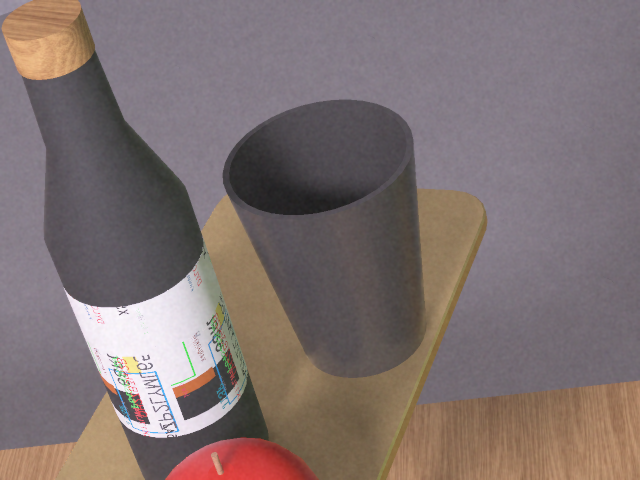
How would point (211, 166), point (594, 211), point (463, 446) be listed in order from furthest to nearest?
1. point (211, 166)
2. point (594, 211)
3. point (463, 446)

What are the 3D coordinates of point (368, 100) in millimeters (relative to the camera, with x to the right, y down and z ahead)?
(81, -234, 2685)

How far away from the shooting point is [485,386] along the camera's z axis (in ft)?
6.93

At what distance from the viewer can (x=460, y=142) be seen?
8.328 ft

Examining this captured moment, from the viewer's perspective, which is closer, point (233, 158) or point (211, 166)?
point (233, 158)

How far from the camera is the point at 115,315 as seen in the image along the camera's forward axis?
2.075 ft

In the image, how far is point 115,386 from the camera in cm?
66.6

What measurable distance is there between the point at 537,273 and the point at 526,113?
391mm

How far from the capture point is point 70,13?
0.58 metres

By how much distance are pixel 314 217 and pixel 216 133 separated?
2059 millimetres

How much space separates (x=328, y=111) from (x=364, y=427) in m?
0.14

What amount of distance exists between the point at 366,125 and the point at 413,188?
47mm

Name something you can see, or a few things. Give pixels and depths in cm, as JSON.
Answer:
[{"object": "bottle", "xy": [129, 253], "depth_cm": 61.4}]

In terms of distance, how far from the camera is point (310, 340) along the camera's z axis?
2.391 feet

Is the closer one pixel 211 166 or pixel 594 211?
pixel 594 211

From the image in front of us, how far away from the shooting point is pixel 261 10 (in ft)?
9.81

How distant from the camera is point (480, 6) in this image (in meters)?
2.84

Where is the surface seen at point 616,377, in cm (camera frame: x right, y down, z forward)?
(38.5, 17.8, 207.4)
